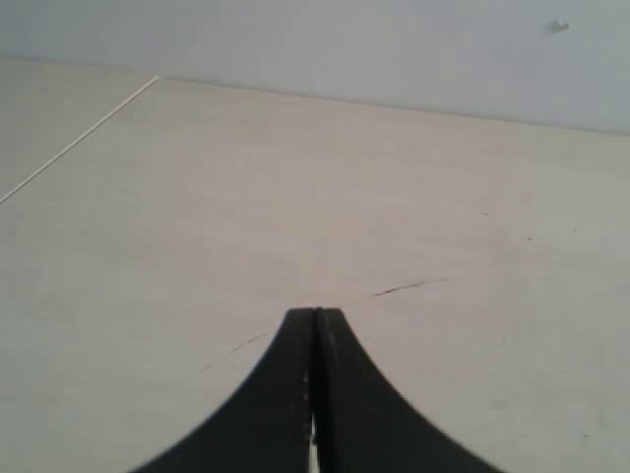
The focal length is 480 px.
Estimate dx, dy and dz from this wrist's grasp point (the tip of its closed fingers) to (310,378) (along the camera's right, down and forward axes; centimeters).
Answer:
(-0.2, 0.0, -2.7)

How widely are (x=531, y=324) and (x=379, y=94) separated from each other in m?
0.40

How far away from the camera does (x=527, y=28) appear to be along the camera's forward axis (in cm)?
58.3

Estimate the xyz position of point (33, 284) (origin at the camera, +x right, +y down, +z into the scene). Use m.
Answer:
(-0.211, 0.053, 0.370)

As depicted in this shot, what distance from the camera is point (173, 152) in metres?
0.54

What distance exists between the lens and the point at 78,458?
0.27 m

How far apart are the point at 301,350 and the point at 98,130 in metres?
0.56

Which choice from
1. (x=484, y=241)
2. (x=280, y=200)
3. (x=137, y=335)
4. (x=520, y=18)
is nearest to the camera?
(x=137, y=335)

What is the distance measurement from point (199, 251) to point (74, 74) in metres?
0.46

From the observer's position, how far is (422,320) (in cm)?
35.8

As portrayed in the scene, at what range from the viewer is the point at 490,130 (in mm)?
628

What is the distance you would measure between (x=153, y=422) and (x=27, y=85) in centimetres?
56.8

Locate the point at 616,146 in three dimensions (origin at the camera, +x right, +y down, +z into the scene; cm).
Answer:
(37.6, -8.4, 60.6)

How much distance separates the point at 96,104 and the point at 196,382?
455mm

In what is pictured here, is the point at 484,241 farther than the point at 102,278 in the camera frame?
Yes

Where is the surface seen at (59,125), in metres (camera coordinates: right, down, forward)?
(-0.300, -0.105, 0.580)

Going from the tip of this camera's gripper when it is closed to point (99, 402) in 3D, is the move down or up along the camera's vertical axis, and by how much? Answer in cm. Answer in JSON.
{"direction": "down", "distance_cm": 8.1}

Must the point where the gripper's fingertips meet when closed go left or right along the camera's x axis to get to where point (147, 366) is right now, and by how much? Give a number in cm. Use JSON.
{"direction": "left", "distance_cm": 10.9}

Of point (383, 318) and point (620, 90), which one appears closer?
point (383, 318)

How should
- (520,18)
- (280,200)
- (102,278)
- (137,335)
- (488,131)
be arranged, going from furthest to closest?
(488,131) → (520,18) → (280,200) → (102,278) → (137,335)

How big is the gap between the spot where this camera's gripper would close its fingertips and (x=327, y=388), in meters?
0.04

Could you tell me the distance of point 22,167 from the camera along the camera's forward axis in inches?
19.74

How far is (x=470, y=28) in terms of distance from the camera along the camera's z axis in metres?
0.59

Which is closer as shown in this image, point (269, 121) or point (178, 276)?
point (178, 276)

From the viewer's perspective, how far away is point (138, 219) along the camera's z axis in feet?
1.45

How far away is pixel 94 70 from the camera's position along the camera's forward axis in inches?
28.62

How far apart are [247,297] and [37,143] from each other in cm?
33.9
